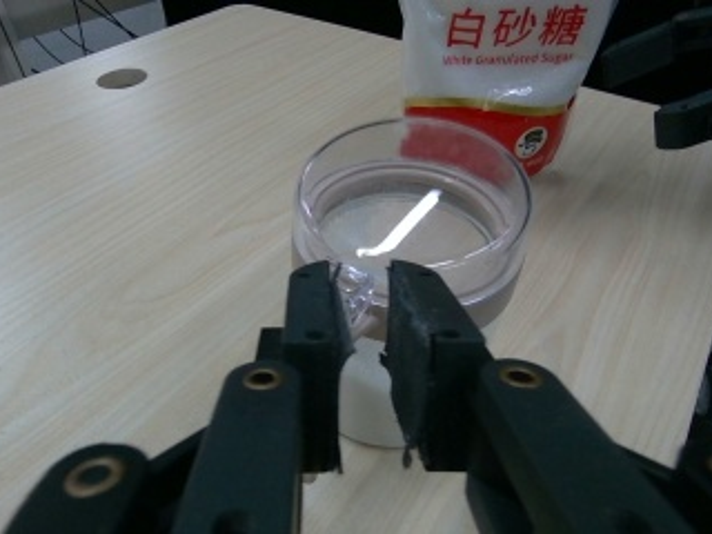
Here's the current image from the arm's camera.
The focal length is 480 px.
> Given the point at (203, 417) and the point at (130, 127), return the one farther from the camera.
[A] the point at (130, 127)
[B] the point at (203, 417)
[A] the point at (130, 127)
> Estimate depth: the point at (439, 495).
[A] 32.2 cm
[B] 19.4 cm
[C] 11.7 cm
[B] 19.4 cm
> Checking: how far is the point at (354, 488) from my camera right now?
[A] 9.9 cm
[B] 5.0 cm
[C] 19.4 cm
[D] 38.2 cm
[C] 19.4 cm
